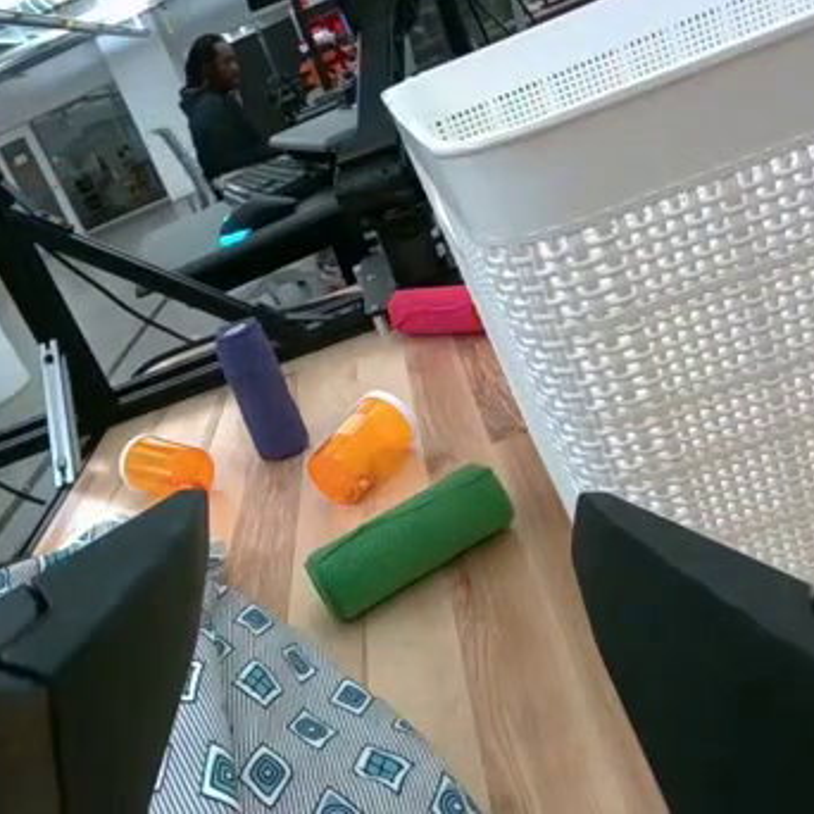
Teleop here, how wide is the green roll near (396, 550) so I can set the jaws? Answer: 3.5 cm.
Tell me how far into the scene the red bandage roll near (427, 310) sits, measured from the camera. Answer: 68.0 cm.
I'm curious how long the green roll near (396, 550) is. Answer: 10.7 cm.
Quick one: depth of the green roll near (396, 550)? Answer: 38.4 cm.
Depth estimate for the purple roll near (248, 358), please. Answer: 55.1 cm.
